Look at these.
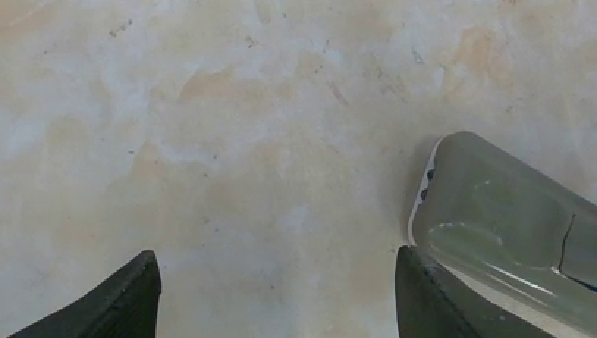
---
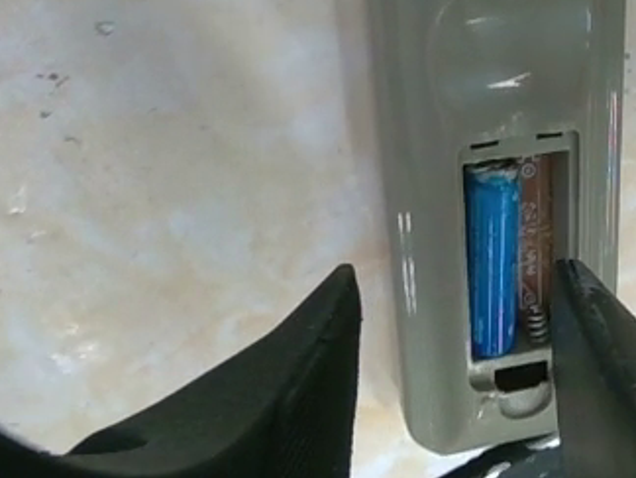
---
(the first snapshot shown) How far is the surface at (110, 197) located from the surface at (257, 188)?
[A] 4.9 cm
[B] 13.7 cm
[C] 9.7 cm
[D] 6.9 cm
A
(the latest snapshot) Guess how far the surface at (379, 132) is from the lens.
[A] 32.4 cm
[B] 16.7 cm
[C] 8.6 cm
B
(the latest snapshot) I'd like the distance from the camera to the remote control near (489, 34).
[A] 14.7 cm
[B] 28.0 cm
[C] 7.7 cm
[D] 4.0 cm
A
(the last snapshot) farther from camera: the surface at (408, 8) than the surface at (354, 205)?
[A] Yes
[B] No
B
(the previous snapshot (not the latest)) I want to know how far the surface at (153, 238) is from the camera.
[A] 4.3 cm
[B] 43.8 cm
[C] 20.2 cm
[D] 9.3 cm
C
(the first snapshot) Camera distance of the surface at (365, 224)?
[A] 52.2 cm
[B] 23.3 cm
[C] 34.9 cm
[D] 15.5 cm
B
